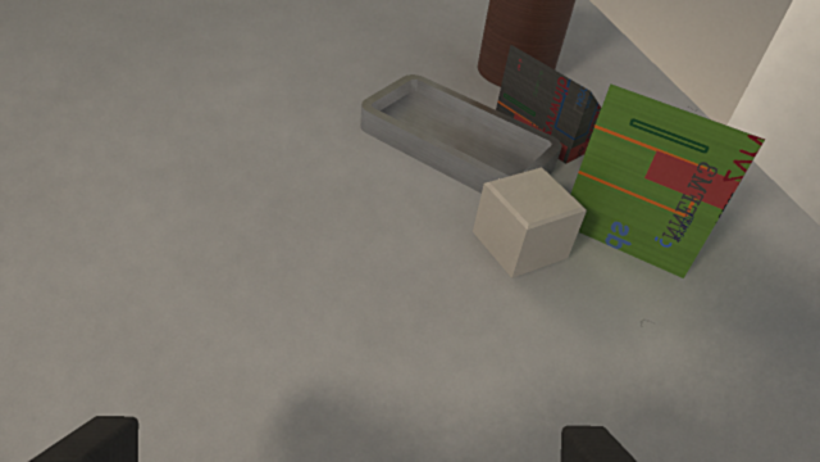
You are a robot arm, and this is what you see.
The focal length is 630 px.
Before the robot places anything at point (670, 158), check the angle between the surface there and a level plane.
90°.
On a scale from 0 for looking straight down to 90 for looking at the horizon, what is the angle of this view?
47°.
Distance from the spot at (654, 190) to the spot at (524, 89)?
10 cm.
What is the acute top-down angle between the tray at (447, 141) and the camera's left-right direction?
36°.
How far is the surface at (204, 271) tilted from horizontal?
0°.
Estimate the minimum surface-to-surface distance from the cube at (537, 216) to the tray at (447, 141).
1 cm.
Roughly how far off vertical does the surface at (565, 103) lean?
0°.
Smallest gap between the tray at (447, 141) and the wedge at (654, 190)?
2 cm.
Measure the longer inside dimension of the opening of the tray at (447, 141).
9 cm.
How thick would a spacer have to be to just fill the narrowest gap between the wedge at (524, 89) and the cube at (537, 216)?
5 cm.
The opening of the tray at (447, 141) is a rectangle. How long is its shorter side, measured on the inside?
4 cm.
